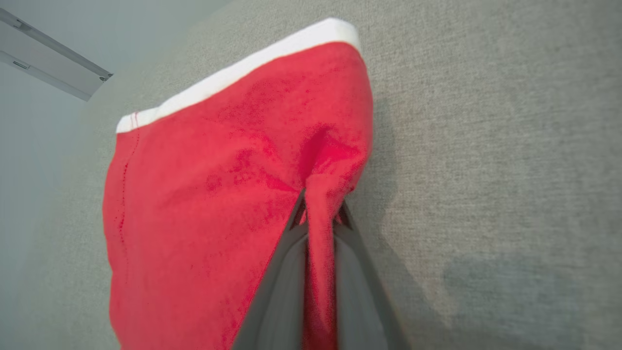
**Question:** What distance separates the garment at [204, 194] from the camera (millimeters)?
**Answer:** Approximately 139 mm.

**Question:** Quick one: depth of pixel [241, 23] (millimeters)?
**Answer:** The depth is 236 mm.

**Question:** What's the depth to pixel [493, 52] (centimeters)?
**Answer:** The camera is 11.1 cm from pixel [493, 52].

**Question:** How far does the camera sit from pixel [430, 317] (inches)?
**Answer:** Approximately 3.7 in.

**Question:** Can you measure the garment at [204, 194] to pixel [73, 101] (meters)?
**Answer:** Just about 0.881 m.

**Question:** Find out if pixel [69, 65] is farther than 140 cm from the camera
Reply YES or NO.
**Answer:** NO

